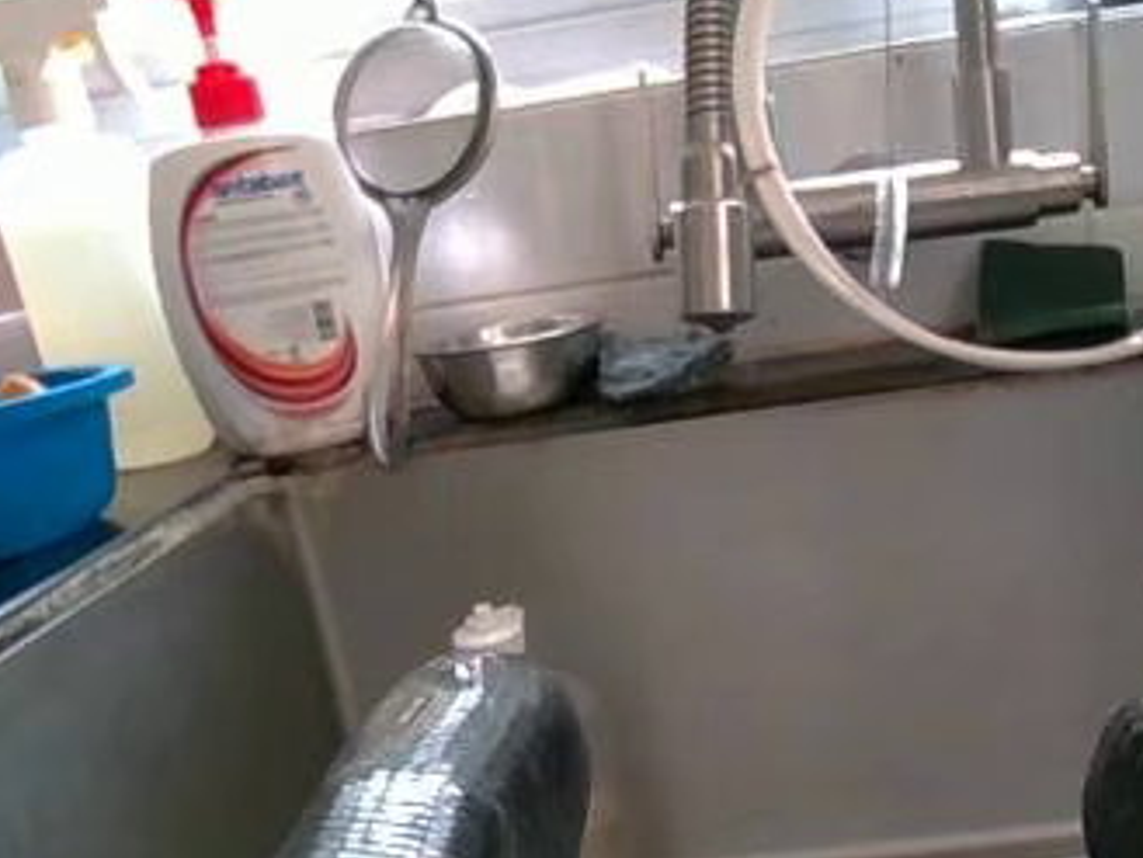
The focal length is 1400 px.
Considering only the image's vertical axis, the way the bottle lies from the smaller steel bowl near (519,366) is up.
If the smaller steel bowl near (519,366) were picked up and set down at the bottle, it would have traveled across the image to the left.
